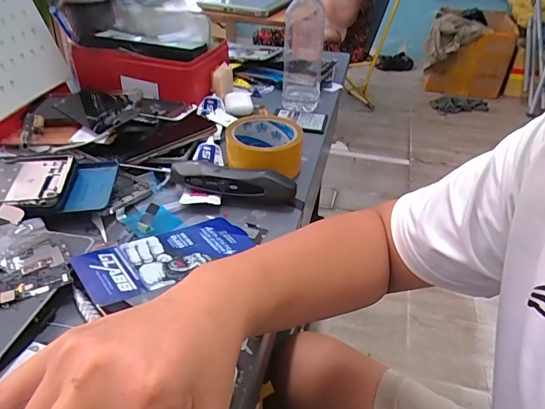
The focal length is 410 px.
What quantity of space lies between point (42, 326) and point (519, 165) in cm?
38.5

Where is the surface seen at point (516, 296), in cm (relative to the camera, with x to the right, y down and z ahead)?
(17.9, 6.8, 30.5)

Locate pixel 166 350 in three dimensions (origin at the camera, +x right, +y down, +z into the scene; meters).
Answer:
(-0.052, 0.072, 0.204)

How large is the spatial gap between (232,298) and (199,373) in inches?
2.45

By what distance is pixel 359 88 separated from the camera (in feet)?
7.450

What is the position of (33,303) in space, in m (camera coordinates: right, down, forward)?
(-0.192, 0.080, 0.333)

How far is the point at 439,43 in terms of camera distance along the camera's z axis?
7.612ft

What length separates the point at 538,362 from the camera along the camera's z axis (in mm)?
263

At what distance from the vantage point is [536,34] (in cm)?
229.4

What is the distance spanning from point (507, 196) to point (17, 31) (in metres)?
0.688

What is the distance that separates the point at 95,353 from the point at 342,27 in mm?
2046

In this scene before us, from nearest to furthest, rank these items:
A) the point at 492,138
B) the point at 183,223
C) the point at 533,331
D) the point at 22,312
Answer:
1. the point at 533,331
2. the point at 22,312
3. the point at 183,223
4. the point at 492,138

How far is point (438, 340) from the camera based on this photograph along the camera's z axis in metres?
1.203

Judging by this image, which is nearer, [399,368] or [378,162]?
[399,368]

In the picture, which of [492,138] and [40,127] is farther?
[492,138]

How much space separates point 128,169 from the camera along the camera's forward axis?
19.75 inches

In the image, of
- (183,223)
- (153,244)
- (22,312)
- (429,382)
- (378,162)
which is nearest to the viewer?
(22,312)

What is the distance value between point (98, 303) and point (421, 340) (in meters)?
1.097

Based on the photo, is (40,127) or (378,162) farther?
(378,162)

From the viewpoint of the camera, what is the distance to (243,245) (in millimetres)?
416

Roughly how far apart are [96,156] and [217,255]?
24.8 cm

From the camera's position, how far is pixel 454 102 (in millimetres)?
2369

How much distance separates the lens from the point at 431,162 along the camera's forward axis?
6.515 feet
